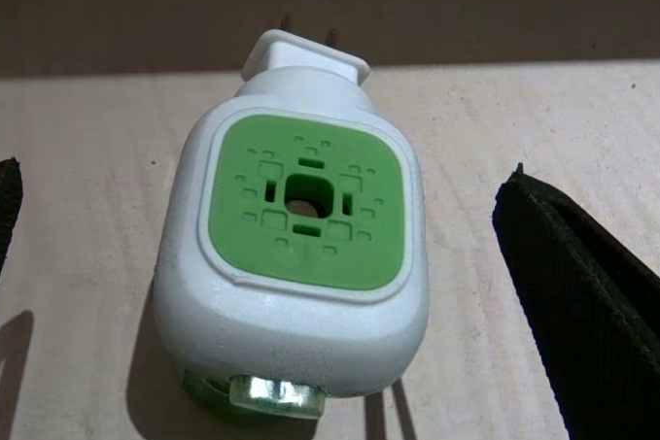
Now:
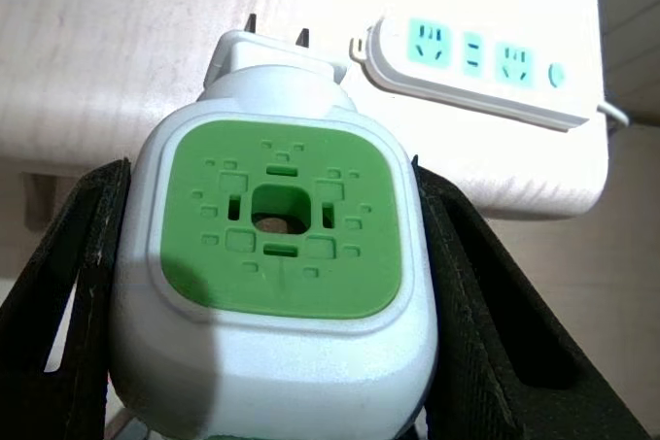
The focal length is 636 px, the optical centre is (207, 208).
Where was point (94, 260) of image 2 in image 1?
on the gripper
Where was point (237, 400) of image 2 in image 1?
moved
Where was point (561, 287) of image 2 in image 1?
out of view
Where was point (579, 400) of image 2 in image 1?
on the gripper
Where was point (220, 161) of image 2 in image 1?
moved
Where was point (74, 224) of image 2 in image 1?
on the gripper
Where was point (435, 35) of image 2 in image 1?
out of view
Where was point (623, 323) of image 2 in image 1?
out of view
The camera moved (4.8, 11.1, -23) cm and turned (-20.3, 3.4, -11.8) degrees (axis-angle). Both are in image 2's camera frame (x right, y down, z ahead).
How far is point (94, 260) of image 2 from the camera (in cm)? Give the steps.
In image 1: it moves with the camera, so can't triangulate
Depth ≈ 10.1 cm
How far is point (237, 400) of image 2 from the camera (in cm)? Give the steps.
In image 1: it moved, so can't triangulate
Depth ≈ 8.8 cm
